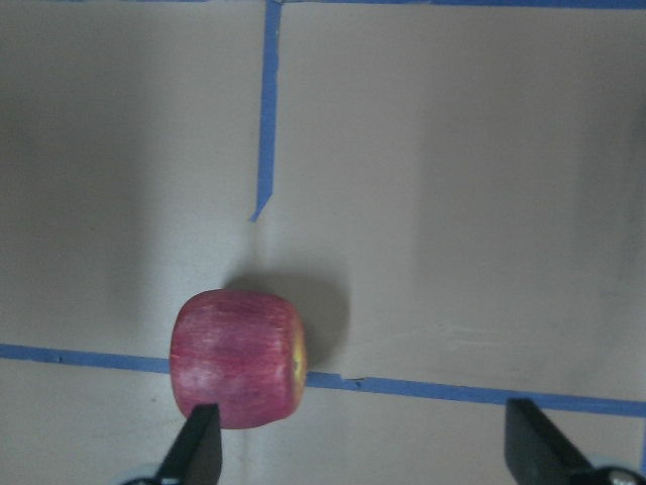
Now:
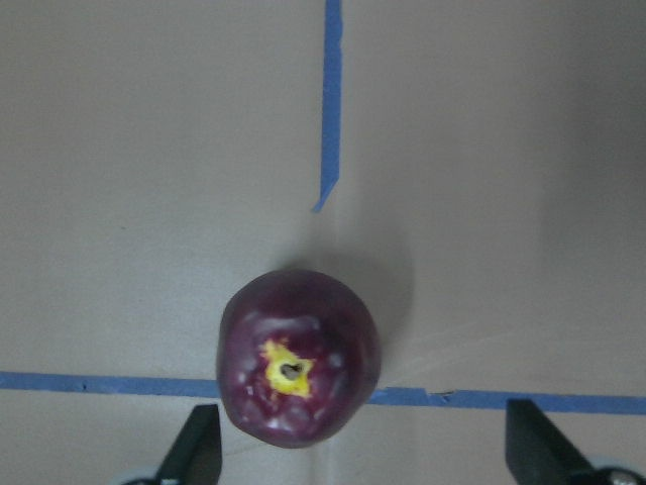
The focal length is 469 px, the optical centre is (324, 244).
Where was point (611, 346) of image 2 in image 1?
[500, 346]
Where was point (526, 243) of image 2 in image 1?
[430, 255]
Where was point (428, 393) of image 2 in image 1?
[342, 378]
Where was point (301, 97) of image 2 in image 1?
[242, 123]
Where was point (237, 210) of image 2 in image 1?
[187, 217]
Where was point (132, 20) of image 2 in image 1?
[102, 51]
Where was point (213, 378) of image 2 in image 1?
[166, 358]
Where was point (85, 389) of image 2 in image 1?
[61, 360]
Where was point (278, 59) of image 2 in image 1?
[223, 89]
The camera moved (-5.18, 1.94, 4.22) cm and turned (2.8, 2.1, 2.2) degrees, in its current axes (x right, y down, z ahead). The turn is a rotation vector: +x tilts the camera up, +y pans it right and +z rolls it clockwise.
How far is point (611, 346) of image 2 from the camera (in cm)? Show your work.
In image 1: (500, 346)
Lens distortion: small
With the camera's turn undone = (500, 346) rotated by (-2.8, -2.1, -2.2) degrees = (487, 362)
Disparity in x = 487 - 611 = -124 px
Pixels from centre = 487 - 324 = 163 px
Depth = (focal length · move right - pixels from centre · move ahead) / disparity = (469 · (-5.18) - 163 · 4.22) / (-124) = (-2429.42 - 687.86) / (-124) = -3117.28 / (-124) = 25.1 cm
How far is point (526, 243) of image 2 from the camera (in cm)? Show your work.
In image 1: (430, 255)
Lens distortion: small
With the camera's turn undone = (430, 255) rotated by (-2.8, -2.1, -2.2) degrees = (413, 274)
Disparity in x = 413 - 526 = -113 px
Pixels from centre = 413 - 324 = 89 px
Depth = (focal length · move right - pixels from centre · move ahead) / disparity = (469 · (-5.18) - 89 · 4.22) / (-113) = (-2429.42 - 375.58) / (-113) = -2805 / (-113) = 24.8 cm
